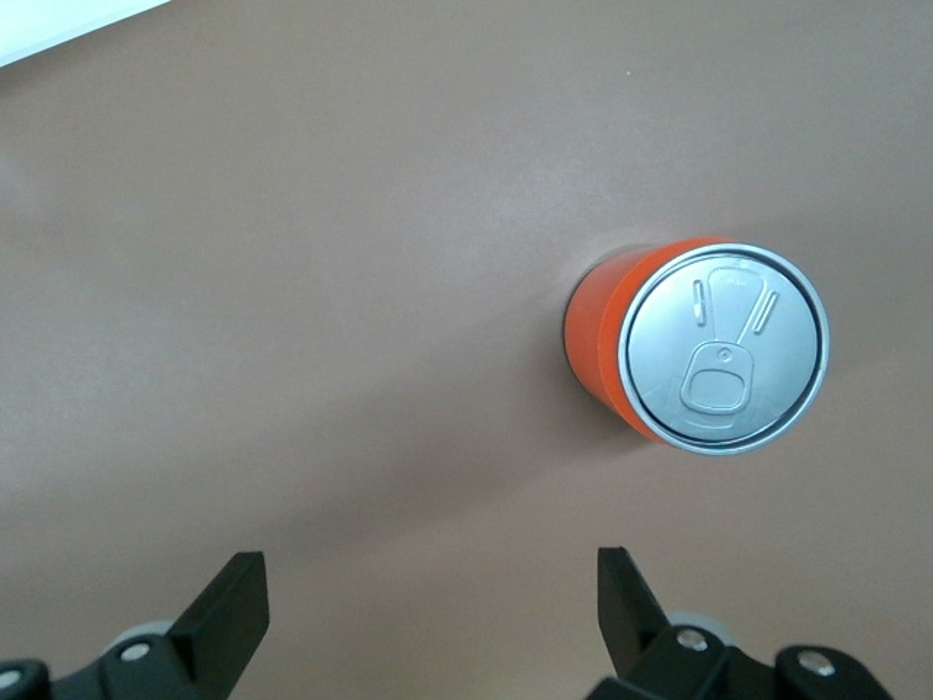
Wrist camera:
If the end effector should aim straight at the can, what in-plane move is needed? Give it in centimeters.
=> 18.8 right; 4.1 up
Does the TCP fall short of the can after 19 centimetres along its heading?
=> yes
